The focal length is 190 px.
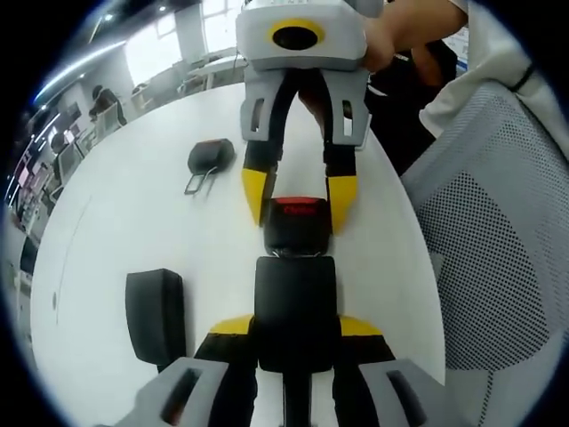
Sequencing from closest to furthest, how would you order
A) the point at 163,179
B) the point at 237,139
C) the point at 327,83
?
1. the point at 327,83
2. the point at 163,179
3. the point at 237,139

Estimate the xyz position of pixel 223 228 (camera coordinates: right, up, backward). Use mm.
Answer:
(-64, -1, -168)

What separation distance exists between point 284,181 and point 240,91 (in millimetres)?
399

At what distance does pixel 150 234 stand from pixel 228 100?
368 mm

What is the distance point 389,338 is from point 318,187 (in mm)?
159

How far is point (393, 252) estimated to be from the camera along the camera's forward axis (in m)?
0.15

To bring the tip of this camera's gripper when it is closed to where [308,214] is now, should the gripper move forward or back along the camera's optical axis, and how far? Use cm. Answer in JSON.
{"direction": "forward", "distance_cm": 2.5}

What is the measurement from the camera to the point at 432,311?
0.12m

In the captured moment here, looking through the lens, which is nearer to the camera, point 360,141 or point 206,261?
point 360,141

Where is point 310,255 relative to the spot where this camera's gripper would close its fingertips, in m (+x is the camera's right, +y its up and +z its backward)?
(0.011, 0.037, -0.024)

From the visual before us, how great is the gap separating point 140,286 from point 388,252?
0.21 metres

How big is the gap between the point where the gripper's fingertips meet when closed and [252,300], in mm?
39

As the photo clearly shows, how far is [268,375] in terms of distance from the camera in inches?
3.98

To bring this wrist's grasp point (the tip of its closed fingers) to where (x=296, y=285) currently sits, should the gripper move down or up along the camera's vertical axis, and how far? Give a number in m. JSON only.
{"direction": "up", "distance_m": 0.025}

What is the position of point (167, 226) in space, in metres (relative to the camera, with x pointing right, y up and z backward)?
(-0.134, 0.000, -0.171)

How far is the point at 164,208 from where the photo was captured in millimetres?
184

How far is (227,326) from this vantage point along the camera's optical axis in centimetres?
8.8

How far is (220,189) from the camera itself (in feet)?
0.64

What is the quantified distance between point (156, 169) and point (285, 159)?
0.667ft

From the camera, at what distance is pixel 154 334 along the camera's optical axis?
0.312ft

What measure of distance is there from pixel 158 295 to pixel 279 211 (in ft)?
0.38

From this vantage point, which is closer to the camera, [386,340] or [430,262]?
[386,340]

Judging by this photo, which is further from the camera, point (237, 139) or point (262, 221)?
point (237, 139)

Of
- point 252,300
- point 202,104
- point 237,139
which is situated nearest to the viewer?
point 252,300

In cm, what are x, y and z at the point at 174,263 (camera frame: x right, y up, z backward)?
(-10.9, -3.5, -14.9)

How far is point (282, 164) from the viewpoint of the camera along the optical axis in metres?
0.21

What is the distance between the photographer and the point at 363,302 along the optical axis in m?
0.13
